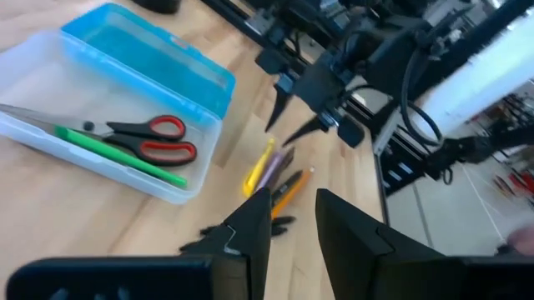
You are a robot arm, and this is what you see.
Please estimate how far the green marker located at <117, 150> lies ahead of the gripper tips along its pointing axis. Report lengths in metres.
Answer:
The axial distance from the jaws to the green marker located at <117, 150> is 0.165 m.
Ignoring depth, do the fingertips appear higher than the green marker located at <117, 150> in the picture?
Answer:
No.
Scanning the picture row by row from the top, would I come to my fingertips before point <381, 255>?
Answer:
Yes.
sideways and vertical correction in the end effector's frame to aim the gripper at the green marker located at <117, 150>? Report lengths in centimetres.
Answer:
Aligning the claw with the green marker located at <117, 150> in the tool frame takes 16.8 cm to the left and 3.8 cm down.
